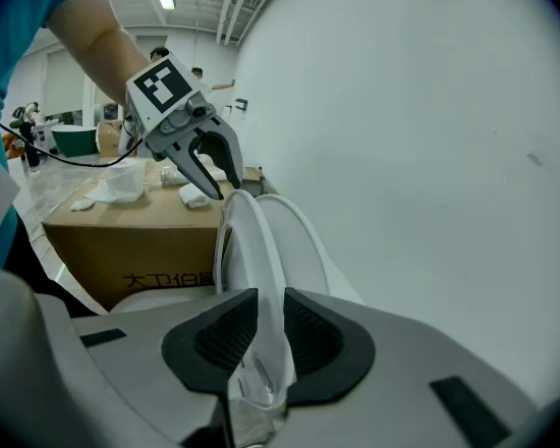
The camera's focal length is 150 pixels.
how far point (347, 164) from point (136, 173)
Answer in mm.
Around 624 mm.
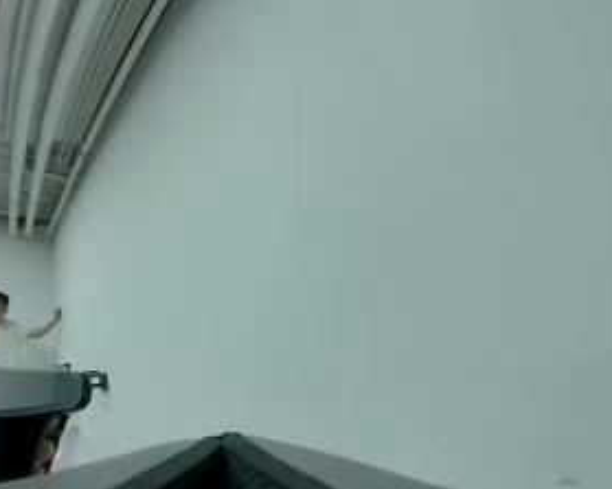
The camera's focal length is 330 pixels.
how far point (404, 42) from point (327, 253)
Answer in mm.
Around 377 mm.
